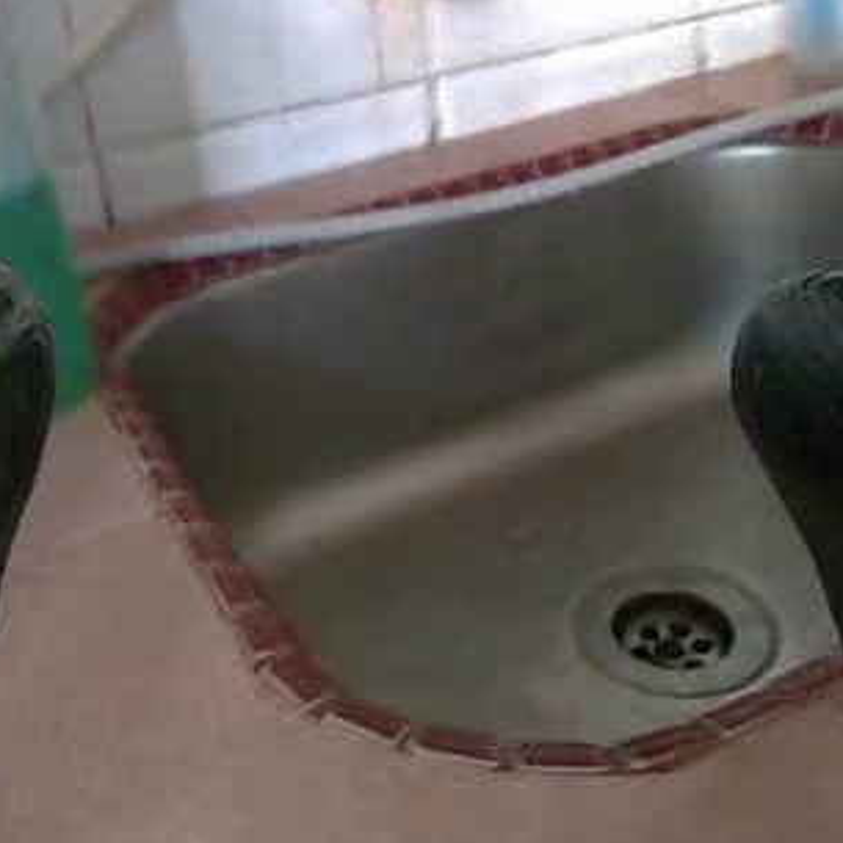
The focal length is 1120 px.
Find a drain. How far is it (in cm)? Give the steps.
Pixel: (681, 631)
Edges: (576, 631), (775, 631)
Size in pixels = 775 − 576 = 199 px
Actual size ≈ 8.3 cm
Depth = focal length × actual size / size in pixels = 1120 × 8.3 / 199 = 46.7 cm
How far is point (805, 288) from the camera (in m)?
0.10
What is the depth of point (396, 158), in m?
0.61
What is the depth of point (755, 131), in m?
0.59
